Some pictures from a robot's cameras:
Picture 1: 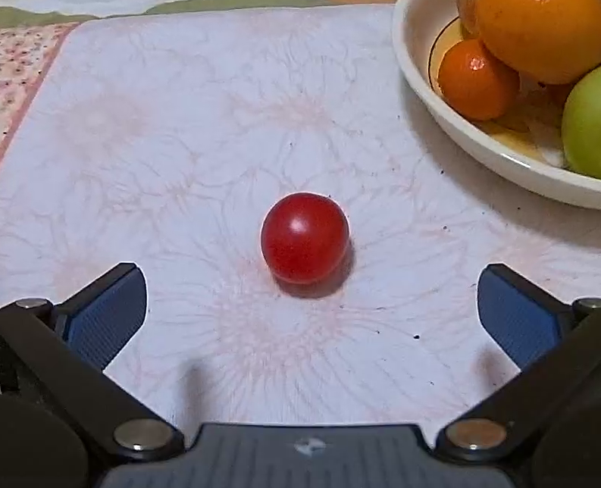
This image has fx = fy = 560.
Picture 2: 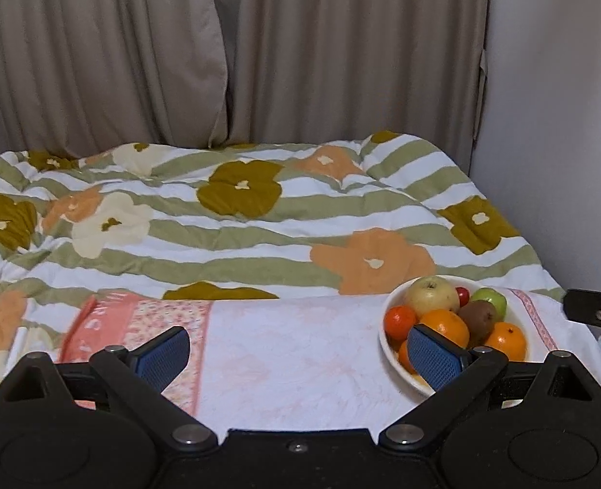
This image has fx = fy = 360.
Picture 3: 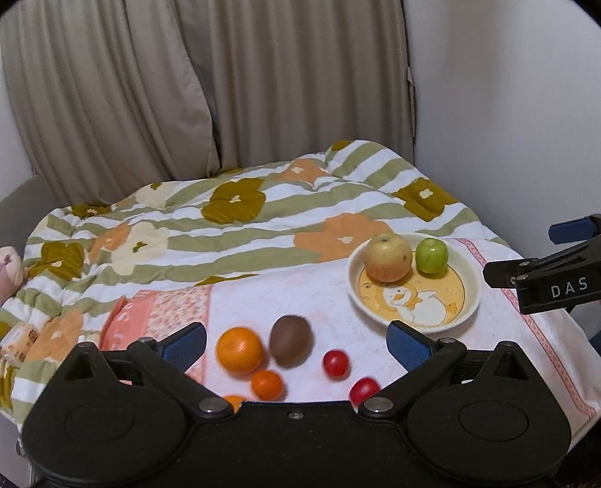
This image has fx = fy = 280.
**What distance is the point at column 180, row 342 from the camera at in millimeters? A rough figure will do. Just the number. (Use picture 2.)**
134

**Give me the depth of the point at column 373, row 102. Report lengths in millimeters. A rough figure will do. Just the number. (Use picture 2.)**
1367

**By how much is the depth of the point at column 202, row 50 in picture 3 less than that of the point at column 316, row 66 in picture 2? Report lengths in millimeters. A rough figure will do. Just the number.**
310

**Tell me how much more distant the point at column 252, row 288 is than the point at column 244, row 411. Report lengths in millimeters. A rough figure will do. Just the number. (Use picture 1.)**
28

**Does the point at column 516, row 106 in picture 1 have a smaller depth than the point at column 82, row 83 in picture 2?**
yes

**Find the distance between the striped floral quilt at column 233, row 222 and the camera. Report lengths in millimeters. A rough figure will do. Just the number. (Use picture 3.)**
963

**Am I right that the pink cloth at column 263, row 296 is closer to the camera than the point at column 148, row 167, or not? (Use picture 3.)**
yes

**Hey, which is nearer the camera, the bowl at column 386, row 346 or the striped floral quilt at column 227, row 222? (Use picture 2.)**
bowl

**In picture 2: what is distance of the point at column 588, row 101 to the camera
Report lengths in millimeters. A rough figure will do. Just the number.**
727

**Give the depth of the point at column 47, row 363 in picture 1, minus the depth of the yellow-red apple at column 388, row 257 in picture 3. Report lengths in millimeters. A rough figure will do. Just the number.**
-292

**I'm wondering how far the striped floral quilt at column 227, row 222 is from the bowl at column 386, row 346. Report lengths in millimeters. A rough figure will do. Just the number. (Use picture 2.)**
675

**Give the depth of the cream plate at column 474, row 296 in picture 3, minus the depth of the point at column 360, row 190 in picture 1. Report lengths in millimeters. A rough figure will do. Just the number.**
86

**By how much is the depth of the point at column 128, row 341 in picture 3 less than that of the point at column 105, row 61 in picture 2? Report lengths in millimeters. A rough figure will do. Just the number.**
739

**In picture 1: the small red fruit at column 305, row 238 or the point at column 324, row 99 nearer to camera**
small red fruit at column 305, row 238

